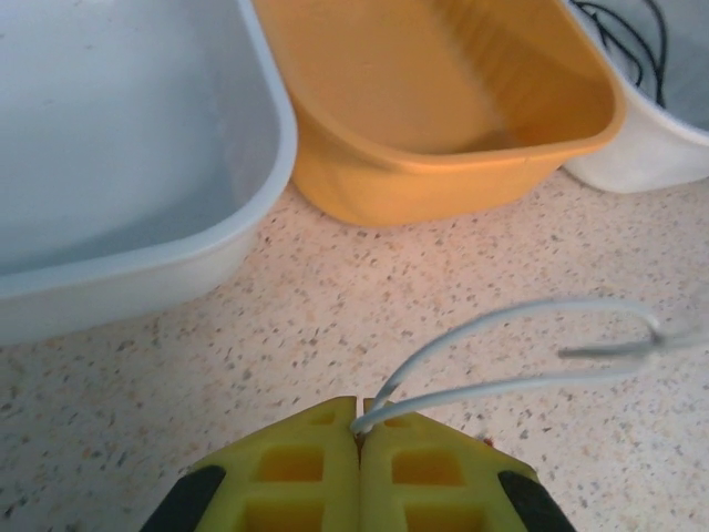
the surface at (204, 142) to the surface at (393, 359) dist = 0.13 meters
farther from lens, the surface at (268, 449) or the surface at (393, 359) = The surface at (393, 359)
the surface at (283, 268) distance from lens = 0.19 meters
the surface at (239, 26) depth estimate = 0.16 meters
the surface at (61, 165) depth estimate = 0.18 meters
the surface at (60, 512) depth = 0.13 meters
